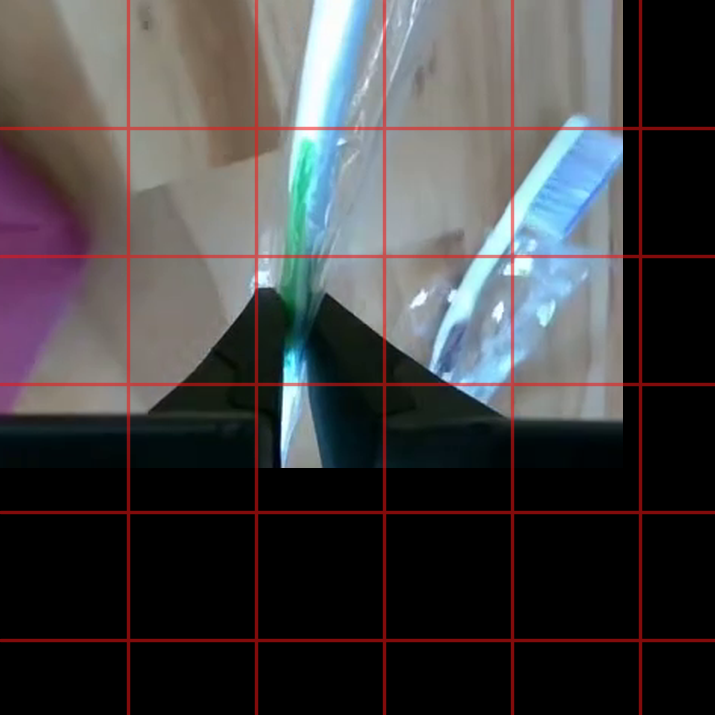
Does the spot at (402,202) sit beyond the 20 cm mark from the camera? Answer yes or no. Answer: no
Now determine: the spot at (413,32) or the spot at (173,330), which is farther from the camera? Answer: the spot at (173,330)
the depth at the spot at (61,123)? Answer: 12.2 cm
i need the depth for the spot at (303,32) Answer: 12.5 cm
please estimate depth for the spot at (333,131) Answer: 13.7 cm
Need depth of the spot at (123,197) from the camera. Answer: 13.2 cm
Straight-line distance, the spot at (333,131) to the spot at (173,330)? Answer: 7.9 cm
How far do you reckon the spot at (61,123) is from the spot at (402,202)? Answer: 9.8 cm
